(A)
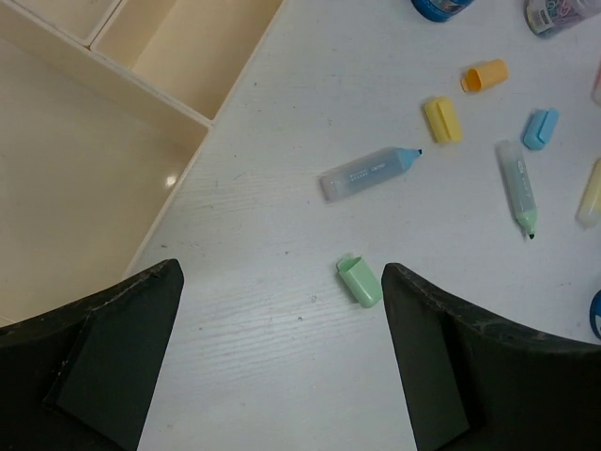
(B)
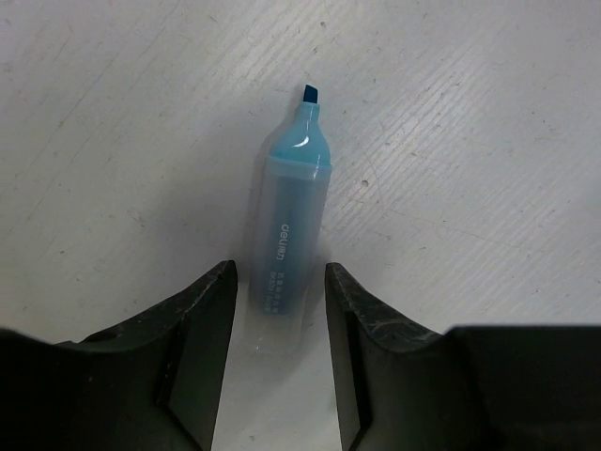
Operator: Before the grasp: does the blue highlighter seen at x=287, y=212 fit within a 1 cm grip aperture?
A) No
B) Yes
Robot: A)
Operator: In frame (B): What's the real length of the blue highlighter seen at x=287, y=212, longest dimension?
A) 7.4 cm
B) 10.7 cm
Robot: B)
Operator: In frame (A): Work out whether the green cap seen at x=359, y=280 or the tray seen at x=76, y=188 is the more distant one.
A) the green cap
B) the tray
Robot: A)
